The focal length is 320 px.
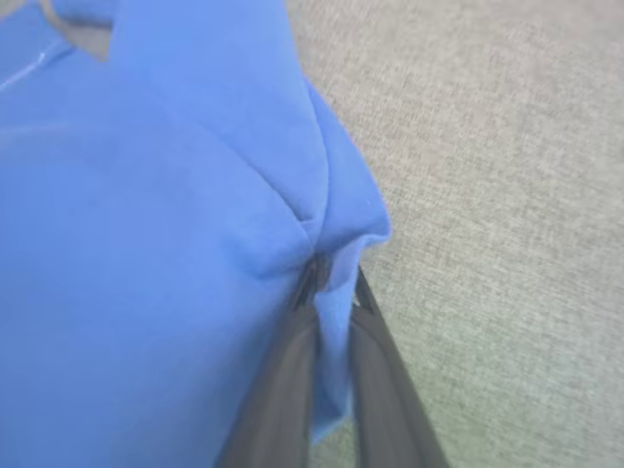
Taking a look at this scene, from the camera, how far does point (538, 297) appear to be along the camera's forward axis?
10.0 centimetres

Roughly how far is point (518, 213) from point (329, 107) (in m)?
0.074

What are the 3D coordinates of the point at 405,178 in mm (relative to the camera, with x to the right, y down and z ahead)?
(32, -19, 110)

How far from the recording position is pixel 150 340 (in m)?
0.102

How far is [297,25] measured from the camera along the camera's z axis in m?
0.127

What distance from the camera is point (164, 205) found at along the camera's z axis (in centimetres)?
11.1

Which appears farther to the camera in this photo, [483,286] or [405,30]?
[405,30]

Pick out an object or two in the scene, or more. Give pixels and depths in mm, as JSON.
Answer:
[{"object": "shirt", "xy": [97, 247], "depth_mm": 109}]

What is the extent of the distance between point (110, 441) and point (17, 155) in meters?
0.106

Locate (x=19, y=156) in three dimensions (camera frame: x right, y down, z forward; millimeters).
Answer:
(-108, -29, 116)

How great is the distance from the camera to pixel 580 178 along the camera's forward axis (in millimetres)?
108

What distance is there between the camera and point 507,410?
94 mm

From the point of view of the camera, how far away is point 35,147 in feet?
0.385

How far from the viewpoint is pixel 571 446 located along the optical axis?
9.1 centimetres

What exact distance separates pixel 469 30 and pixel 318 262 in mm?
110

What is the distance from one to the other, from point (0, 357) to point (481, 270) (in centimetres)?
15.9
